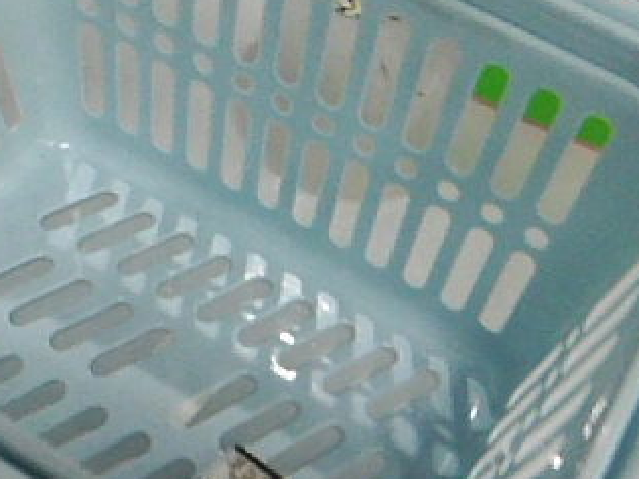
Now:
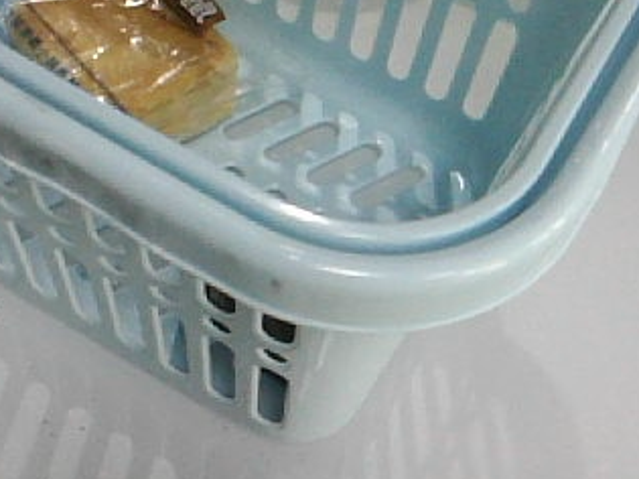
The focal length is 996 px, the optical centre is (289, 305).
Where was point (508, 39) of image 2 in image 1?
[525, 269]
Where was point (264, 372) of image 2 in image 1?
out of view
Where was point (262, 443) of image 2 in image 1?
out of view
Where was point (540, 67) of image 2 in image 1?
[558, 304]
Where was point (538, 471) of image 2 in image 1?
out of view
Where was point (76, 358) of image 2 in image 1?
out of view
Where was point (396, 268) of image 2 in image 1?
out of view
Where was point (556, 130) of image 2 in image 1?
out of view
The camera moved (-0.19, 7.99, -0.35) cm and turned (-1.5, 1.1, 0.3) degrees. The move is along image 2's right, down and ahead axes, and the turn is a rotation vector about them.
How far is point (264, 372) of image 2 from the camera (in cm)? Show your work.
Match in image 1: out of view, so can't triangulate
Estimated depth ≈ 33.4 cm
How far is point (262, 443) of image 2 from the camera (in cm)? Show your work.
Match in image 1: out of view, so can't triangulate
Estimated depth ≈ 38.5 cm
